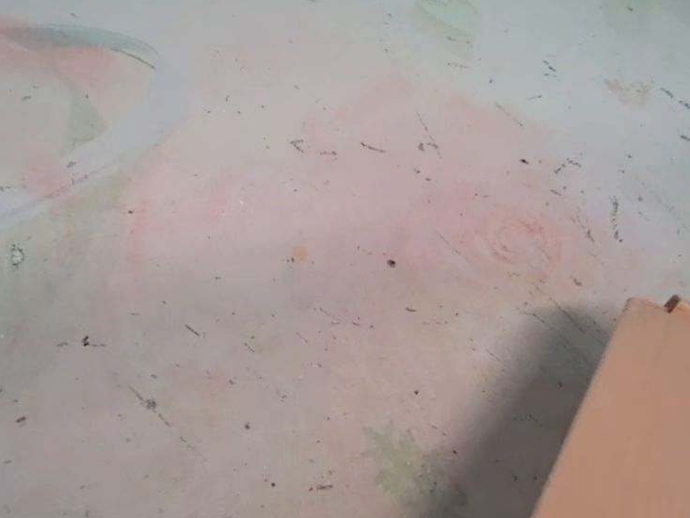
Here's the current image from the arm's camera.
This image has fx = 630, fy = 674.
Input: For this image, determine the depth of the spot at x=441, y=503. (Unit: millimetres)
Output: 171 millimetres
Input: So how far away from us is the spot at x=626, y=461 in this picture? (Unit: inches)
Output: 5.4 inches
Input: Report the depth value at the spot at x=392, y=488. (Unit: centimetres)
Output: 17.1 centimetres
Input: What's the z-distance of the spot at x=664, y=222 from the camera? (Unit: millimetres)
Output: 283 millimetres
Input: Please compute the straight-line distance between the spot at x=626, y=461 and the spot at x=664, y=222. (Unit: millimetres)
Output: 176 millimetres
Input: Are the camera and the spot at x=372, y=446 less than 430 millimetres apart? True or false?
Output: True
